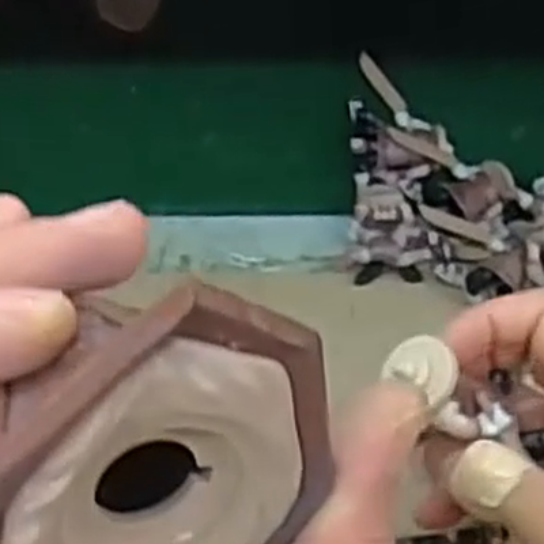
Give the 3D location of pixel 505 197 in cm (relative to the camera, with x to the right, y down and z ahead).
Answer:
(13.9, -4.4, 62.7)

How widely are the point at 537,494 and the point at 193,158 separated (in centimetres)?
41.8

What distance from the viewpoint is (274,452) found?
150mm

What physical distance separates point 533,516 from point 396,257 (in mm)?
313

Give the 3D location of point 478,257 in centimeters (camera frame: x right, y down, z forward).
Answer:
(12.0, -0.8, 60.9)

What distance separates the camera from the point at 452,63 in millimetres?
932

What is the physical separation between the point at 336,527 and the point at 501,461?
156 millimetres

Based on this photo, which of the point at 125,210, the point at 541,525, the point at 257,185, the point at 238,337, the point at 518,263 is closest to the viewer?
the point at 238,337

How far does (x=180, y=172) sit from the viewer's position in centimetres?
67.1

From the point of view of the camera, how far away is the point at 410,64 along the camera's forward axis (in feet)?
3.04

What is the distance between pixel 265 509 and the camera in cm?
15.5

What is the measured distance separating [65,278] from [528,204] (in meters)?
0.49

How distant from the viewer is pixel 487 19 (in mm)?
923

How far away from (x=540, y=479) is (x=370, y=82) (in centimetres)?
39.6

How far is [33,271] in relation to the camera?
158 millimetres

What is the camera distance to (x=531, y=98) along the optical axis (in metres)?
0.95

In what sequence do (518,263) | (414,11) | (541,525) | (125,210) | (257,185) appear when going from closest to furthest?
(125,210), (541,525), (518,263), (257,185), (414,11)

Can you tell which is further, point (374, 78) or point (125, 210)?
point (374, 78)

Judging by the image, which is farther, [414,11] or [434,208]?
[414,11]

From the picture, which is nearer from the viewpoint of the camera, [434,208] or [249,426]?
[249,426]

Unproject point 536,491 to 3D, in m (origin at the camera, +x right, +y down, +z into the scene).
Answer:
(0.075, 0.063, 0.294)

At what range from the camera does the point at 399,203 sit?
620 mm
